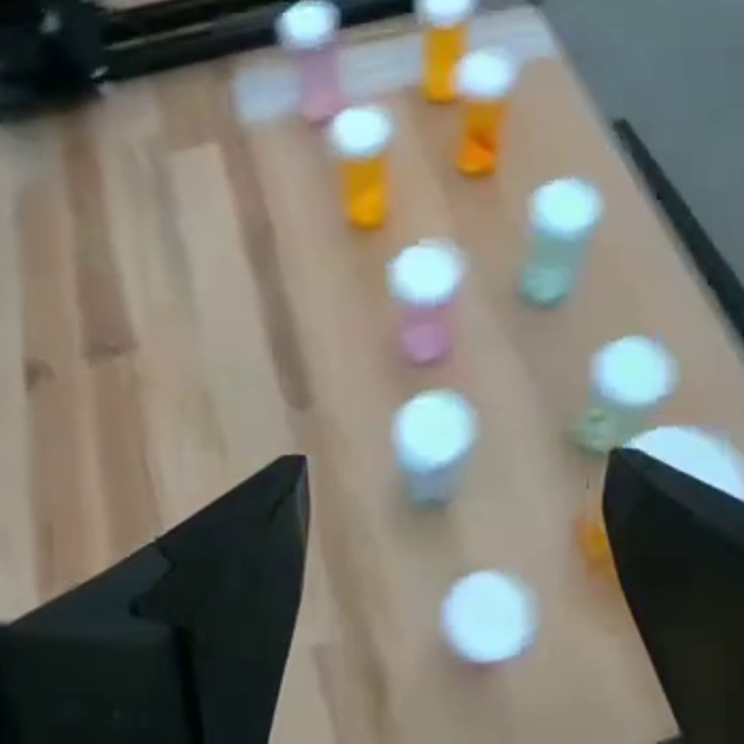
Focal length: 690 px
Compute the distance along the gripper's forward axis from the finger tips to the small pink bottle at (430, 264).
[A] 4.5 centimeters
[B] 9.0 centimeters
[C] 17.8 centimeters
[C] 17.8 centimeters
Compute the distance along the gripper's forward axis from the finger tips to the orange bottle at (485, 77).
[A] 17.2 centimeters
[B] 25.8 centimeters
[B] 25.8 centimeters
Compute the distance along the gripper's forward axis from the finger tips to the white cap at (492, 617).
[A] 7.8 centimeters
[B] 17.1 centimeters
[A] 7.8 centimeters
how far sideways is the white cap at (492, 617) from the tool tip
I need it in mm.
right by 19 millimeters
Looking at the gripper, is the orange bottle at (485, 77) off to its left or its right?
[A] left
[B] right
[B] right
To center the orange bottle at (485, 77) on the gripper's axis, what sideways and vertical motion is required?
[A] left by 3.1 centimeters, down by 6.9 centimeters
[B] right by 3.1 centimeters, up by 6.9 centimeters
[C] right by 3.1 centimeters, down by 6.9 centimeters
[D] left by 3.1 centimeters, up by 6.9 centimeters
[B] right by 3.1 centimeters, up by 6.9 centimeters
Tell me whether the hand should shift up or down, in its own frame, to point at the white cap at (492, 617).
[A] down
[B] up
[A] down
